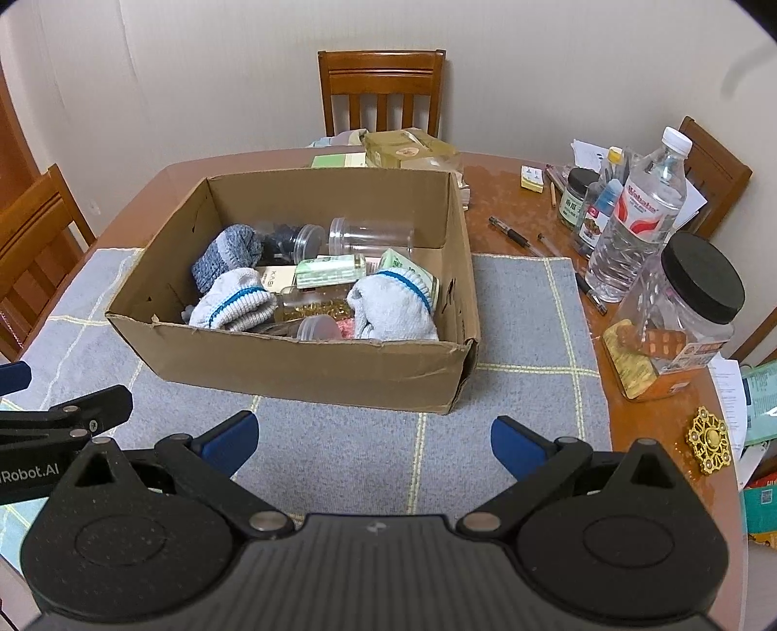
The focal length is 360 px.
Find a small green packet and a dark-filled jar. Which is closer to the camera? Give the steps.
Small green packet: at (330, 272), depth ≈ 31.5 cm
Dark-filled jar: at (292, 240), depth ≈ 37.5 cm
Comparison: 31.5 < 37.5
Closer: small green packet
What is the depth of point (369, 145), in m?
0.48
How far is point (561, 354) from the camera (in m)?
0.32
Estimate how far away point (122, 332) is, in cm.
25.5
